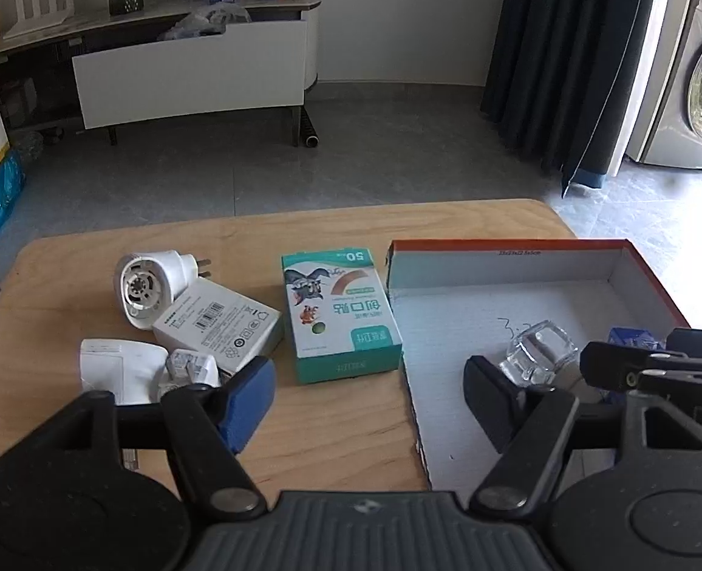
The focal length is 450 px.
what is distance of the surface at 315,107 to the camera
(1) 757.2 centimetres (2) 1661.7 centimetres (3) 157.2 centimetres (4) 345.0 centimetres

3

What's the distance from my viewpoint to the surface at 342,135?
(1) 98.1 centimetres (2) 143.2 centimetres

2

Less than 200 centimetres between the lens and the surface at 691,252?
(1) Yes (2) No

1

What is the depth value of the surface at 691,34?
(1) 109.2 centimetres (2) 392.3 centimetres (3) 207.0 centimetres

1

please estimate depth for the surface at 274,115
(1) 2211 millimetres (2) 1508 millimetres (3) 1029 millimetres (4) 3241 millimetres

2

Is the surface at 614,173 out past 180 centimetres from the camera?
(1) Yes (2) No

2

